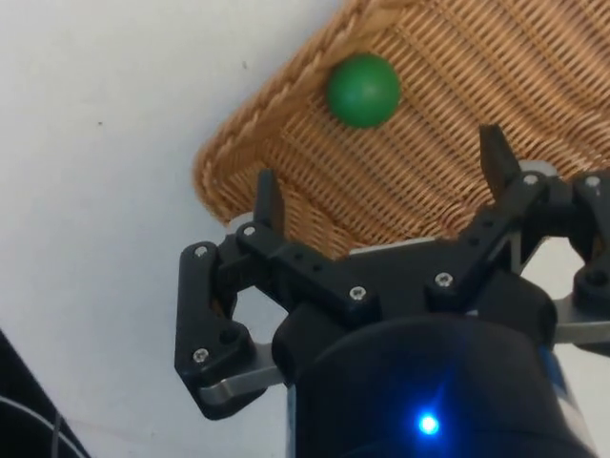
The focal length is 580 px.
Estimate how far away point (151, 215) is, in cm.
45.7
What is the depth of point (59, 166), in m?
0.44
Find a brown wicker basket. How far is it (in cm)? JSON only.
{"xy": [287, 125], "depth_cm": 38.9}
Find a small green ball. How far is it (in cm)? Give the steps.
Location: (364, 90)
Endpoints: (364, 52), (364, 128)
Span in pixels = 128 - 52 = 76 px
Physical span ≈ 4.2 cm
Depth = focal length · physical span / span in pixels = 580 · 4.2 / 76 = 32.1 cm
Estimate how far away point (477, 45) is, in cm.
35.2
